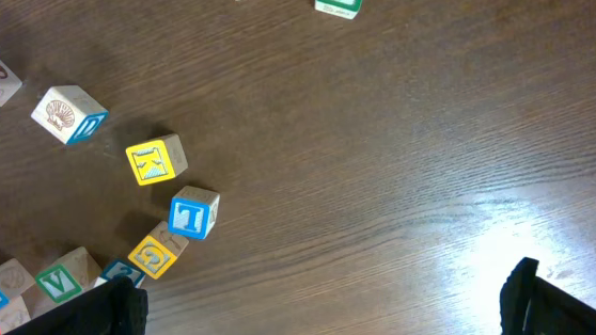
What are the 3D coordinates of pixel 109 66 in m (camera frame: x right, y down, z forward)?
(-0.150, -0.080, 0.278)

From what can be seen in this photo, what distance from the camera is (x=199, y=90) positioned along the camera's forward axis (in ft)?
0.918

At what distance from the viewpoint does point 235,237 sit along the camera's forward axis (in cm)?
31.2

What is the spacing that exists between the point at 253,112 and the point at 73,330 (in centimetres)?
22.9

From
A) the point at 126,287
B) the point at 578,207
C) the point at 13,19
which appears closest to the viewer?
the point at 126,287

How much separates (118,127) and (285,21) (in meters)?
0.162

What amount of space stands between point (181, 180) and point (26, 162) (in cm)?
13.4

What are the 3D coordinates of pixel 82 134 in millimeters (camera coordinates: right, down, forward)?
(-169, -26, 274)

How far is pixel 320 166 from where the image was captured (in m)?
0.293

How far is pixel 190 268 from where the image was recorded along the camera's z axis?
32.1 cm

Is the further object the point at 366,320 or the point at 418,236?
the point at 366,320

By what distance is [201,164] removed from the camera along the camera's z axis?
296mm

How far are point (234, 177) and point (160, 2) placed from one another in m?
0.146

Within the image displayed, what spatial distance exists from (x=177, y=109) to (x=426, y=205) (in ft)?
0.738

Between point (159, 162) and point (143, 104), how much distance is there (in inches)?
2.22

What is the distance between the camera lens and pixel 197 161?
0.295 m

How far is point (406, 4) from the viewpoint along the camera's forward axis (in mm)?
260

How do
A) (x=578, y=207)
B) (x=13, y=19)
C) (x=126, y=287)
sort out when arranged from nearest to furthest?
1. (x=126, y=287)
2. (x=13, y=19)
3. (x=578, y=207)

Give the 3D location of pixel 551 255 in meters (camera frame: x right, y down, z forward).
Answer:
(0.231, 0.080, 0.306)

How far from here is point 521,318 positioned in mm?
82

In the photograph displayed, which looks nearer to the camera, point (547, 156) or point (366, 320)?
point (547, 156)

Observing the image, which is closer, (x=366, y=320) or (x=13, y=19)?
(x=13, y=19)

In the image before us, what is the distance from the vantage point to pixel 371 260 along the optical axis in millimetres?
313
